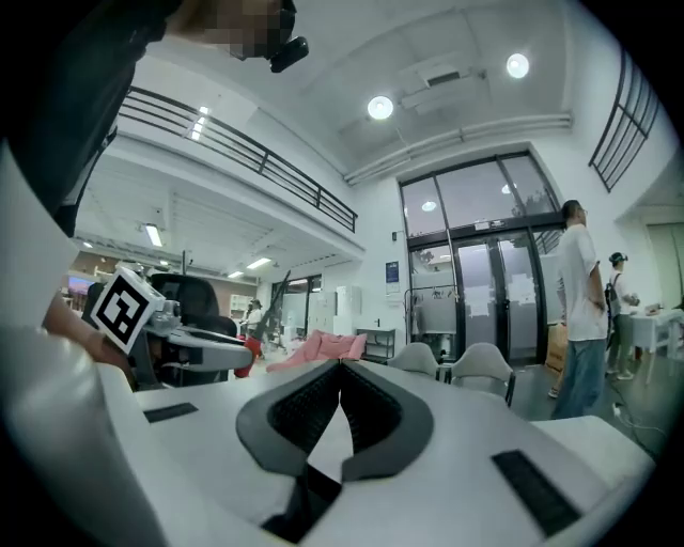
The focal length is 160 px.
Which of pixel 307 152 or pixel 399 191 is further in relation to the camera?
pixel 399 191

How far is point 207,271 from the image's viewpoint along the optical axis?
4.51m

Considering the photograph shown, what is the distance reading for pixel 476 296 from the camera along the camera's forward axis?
2523 millimetres

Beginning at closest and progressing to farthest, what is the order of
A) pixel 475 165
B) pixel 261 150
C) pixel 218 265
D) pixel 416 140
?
pixel 261 150, pixel 475 165, pixel 416 140, pixel 218 265

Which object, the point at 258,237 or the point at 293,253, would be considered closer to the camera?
the point at 258,237

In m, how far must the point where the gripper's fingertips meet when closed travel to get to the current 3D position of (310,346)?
1.59

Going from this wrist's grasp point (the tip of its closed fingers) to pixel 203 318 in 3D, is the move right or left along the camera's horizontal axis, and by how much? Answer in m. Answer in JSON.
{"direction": "left", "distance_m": 0.530}

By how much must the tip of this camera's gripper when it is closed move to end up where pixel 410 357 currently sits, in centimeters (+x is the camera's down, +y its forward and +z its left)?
(68.8, 128.2, -67.1)

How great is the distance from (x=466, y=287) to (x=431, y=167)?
293.9 cm

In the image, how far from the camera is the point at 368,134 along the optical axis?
336.6cm

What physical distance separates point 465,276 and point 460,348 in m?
1.39

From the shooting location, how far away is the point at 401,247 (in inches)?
128.10

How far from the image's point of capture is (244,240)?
3220mm

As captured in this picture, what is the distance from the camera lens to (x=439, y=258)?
3.01m

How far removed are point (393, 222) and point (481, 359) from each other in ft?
10.21

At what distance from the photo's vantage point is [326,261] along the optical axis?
4388 millimetres

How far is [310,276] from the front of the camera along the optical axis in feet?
16.25

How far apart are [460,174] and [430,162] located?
30.29 inches

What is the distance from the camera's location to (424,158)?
3.14m

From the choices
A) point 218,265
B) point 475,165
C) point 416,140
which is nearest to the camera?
point 475,165

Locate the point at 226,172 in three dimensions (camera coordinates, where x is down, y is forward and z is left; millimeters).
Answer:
(-1319, 1530, 1414)

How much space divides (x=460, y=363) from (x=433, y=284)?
2.20 metres

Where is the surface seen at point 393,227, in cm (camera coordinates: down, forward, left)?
(-117.5, 342.8, -117.7)

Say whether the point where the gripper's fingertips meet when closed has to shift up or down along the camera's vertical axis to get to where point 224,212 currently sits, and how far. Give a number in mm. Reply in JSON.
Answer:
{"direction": "up", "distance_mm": 1176}

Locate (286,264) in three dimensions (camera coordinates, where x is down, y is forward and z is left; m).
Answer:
(-0.482, 4.985, 1.719)

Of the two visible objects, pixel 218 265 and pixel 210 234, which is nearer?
pixel 210 234

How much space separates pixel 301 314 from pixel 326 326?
1585mm
